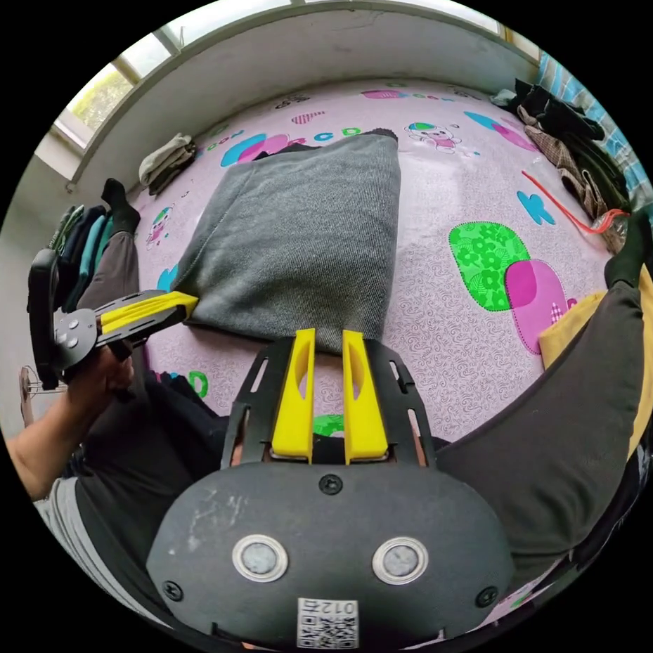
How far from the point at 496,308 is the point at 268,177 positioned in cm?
36.8

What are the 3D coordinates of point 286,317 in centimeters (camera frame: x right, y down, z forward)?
(-4.0, -0.9, 19.7)

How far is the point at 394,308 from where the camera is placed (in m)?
0.216

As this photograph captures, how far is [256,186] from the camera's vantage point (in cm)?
24.1

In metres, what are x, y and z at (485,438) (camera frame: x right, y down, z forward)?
(0.147, 0.103, 0.128)

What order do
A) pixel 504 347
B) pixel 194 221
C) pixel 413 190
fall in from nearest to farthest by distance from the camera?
pixel 504 347, pixel 413 190, pixel 194 221

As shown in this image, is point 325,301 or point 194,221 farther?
point 194,221

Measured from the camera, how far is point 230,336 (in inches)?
10.11

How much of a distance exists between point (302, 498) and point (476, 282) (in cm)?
27.2

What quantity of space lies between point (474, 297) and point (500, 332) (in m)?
0.055

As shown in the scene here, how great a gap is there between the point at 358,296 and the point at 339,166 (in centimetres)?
18.0

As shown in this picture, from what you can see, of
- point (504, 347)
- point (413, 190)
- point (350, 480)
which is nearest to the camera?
point (350, 480)

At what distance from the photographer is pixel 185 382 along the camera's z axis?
254 millimetres

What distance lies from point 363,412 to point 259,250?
0.641 ft

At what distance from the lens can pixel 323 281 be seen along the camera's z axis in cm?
18.2

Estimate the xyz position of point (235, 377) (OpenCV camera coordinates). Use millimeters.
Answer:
(-123, 67, 244)

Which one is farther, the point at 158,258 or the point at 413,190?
the point at 158,258

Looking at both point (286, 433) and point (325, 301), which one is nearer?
point (286, 433)

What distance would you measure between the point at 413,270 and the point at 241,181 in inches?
11.63

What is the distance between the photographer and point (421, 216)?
234 millimetres

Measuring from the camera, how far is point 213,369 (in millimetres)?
255

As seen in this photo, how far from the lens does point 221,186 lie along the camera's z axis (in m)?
0.256

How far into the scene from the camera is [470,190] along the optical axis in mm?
226
